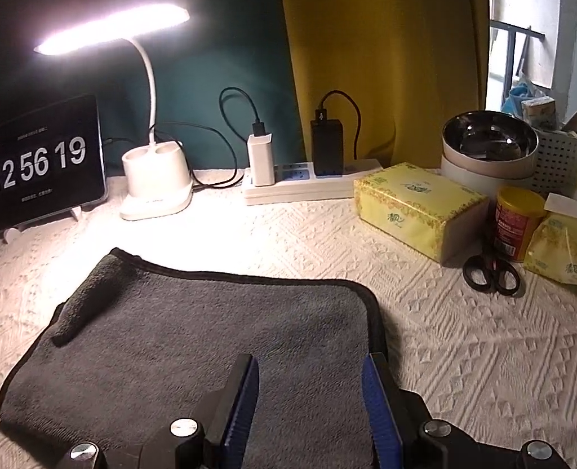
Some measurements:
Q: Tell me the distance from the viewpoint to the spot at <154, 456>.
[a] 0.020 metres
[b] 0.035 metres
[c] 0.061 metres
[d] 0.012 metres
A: c
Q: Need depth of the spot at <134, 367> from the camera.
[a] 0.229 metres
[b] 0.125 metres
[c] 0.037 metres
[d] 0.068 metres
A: a
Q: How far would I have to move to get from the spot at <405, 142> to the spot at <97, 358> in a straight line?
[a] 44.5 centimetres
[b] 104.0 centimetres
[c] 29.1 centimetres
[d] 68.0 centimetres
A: a
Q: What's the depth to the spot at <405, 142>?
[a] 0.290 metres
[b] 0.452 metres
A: b
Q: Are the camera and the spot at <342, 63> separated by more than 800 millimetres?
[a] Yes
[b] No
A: b
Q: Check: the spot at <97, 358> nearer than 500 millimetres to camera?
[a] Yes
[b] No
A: a
